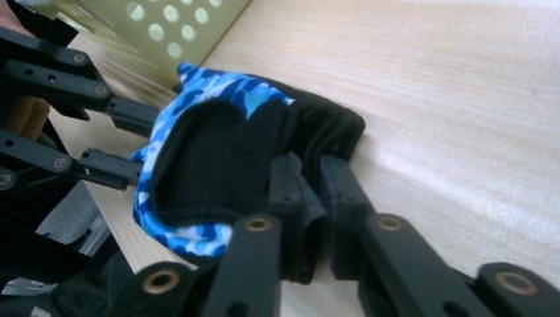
- depth gap point [145, 19] vs point [165, 188]: 7 cm
- depth reading for point [124, 116]: 15 cm
- point [116, 256] depth: 31 cm
- point [308, 296] z-depth: 10 cm
- range to point [73, 260]: 46 cm
- measured depth of point [391, 19]: 14 cm
